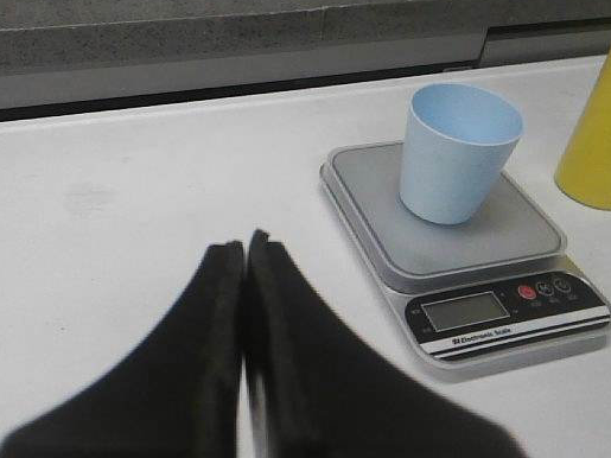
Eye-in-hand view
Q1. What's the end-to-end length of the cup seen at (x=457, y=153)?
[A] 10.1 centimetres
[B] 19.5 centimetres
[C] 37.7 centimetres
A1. A

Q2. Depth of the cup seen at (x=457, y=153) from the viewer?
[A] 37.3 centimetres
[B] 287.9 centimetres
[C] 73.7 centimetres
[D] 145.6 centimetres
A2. A

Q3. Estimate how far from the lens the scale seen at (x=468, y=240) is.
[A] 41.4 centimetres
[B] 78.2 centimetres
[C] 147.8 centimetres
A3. A

